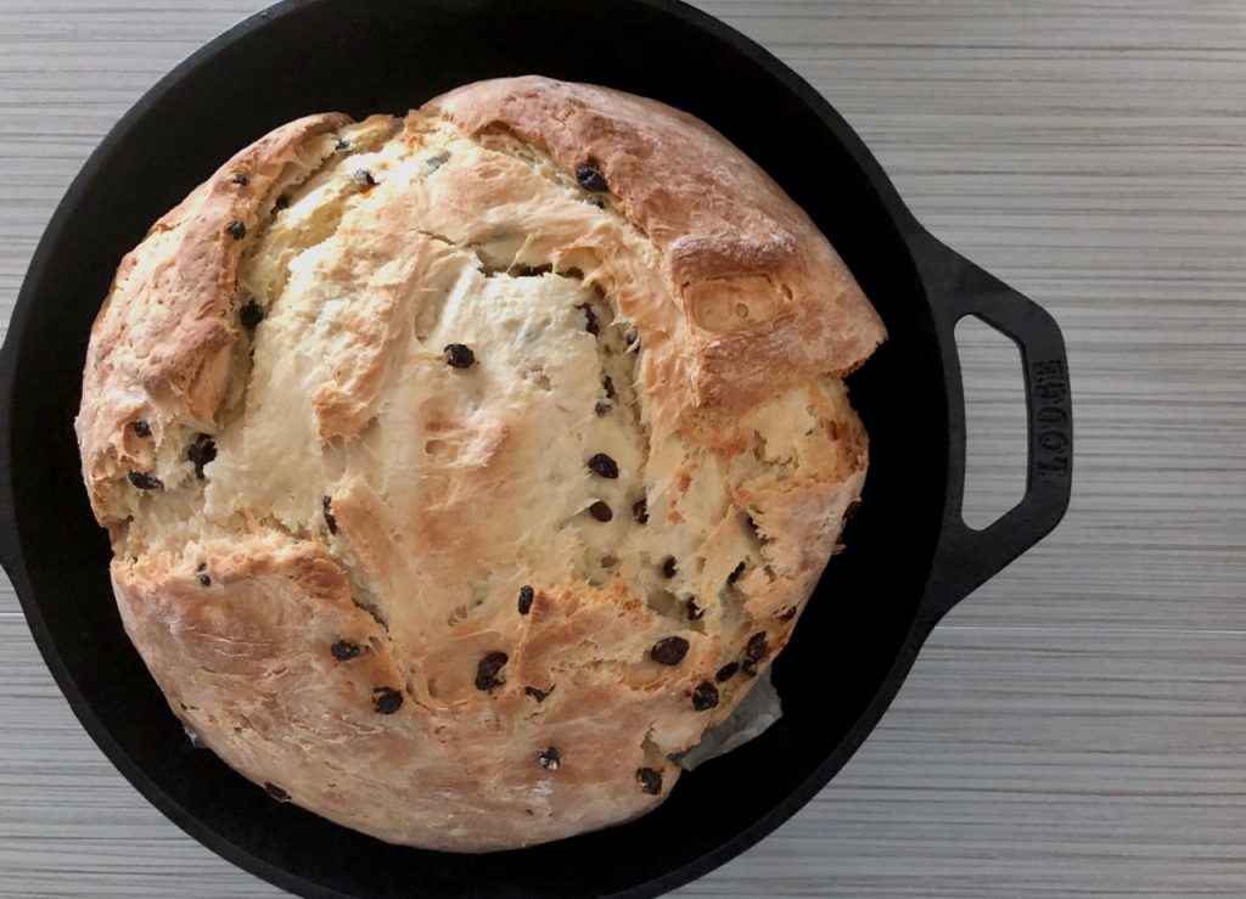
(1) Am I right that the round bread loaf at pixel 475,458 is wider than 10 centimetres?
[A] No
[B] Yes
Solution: [B] Yes
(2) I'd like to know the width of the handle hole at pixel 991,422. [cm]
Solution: 1.9 centimetres
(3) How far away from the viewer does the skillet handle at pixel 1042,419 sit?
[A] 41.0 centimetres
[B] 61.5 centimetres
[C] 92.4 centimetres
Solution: [A] 41.0 centimetres
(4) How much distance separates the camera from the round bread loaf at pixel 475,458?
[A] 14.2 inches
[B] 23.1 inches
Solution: [A] 14.2 inches
